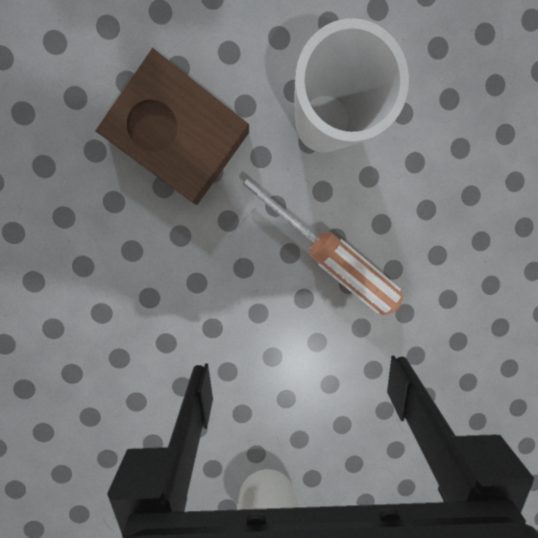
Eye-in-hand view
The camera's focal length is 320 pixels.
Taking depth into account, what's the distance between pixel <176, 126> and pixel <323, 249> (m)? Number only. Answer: 0.10
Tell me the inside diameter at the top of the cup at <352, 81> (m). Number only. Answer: 0.04
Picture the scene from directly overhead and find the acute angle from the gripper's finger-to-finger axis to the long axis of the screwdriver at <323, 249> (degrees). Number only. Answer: 42
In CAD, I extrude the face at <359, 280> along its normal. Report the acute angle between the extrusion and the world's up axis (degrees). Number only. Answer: 8
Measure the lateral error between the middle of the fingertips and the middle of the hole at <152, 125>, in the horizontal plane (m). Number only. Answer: 0.14
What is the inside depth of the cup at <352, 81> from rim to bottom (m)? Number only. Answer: 0.05
